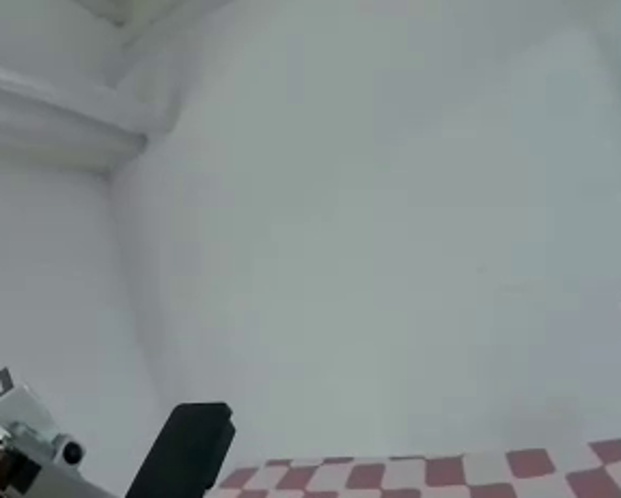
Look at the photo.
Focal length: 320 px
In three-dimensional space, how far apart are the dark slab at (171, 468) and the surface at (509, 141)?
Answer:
1.164 metres.
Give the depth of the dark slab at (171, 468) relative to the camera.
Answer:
0.138 metres.
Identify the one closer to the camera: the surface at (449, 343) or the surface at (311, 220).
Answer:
The surface at (449, 343).
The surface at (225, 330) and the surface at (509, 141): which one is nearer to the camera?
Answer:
The surface at (509, 141).
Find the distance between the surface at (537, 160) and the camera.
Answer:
0.920 metres.
